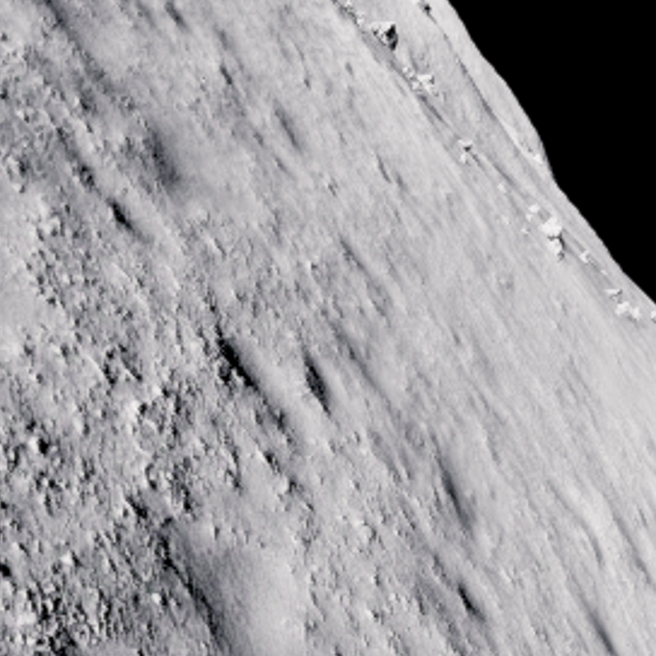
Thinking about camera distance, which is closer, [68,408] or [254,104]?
[68,408]

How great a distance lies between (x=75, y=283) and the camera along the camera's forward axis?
16.4 feet

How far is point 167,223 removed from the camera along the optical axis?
21.4 feet

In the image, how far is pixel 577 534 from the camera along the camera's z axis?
958 centimetres

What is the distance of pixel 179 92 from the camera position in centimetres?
873

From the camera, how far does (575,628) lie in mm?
7617

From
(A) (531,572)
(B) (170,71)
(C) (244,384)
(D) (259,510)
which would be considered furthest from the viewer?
(B) (170,71)

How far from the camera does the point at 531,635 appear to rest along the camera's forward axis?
6770mm

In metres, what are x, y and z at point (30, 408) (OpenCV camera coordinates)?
(-1.49, 0.43, 3.92)

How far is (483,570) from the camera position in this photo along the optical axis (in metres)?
6.89

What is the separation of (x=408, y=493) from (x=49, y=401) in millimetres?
3619

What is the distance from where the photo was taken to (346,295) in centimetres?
870

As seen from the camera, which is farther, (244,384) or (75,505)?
(244,384)

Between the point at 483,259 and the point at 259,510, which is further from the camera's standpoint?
the point at 483,259

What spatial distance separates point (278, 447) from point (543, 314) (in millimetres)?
11313

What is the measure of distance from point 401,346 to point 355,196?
10.6 ft

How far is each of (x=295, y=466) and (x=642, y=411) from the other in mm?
12915

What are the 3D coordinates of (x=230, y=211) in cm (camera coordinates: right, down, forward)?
(-92, -105, 772)

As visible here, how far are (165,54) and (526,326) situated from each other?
796 cm

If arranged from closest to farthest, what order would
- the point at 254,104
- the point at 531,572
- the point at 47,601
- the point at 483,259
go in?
the point at 47,601, the point at 531,572, the point at 254,104, the point at 483,259

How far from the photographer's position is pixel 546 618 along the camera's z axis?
285 inches

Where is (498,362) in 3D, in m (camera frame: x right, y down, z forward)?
(2.60, 0.59, 11.72)

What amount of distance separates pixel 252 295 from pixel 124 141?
5.37ft
